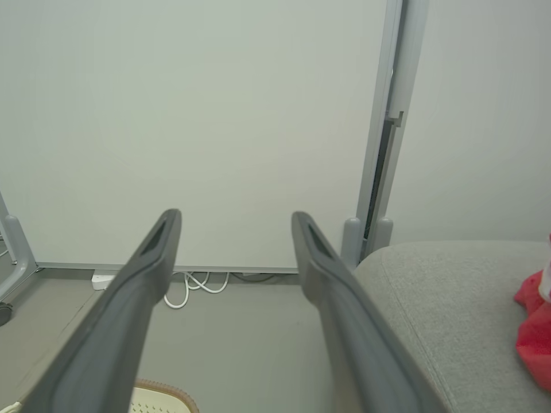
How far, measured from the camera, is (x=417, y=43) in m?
0.578

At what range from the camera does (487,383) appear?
24.8cm

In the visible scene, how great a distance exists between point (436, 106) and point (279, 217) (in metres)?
0.424

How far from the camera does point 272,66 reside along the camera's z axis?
22.94 inches

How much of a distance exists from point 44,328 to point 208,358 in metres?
0.458

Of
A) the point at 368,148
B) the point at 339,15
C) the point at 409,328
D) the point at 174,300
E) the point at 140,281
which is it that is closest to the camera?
the point at 140,281

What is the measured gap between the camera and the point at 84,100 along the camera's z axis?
58.7 centimetres

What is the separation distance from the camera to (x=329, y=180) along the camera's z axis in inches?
27.55

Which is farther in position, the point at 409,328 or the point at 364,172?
the point at 364,172

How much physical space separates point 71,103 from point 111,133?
0.359 ft

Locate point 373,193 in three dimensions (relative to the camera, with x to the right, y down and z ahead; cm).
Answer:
(24.0, -3.2, 73.5)

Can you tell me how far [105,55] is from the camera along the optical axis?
1.809 ft

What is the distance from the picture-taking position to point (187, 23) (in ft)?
1.761

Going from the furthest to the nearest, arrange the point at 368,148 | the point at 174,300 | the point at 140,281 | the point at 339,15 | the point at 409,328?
1. the point at 174,300
2. the point at 368,148
3. the point at 339,15
4. the point at 409,328
5. the point at 140,281

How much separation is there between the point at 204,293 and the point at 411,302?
0.609 meters

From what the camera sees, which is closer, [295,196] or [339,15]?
[339,15]

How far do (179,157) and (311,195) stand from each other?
336mm

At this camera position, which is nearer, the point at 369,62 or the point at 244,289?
the point at 369,62

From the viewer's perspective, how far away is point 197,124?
0.625m

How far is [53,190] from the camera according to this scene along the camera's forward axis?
2.222 feet

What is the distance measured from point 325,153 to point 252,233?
0.907 ft

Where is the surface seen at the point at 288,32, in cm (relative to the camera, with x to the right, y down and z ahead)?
(2.6, -34.6, 55.7)

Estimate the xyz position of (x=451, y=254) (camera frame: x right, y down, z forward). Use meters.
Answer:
(0.241, 0.066, 0.416)
